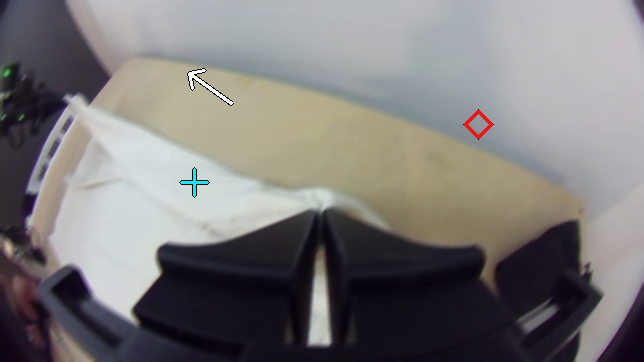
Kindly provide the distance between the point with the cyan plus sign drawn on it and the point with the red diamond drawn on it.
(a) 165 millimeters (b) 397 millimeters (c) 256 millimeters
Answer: b
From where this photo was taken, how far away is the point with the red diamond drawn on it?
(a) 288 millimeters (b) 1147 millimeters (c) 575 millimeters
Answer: a
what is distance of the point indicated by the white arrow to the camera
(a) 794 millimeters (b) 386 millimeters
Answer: b
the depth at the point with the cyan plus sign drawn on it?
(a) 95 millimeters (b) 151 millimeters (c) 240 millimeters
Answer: c
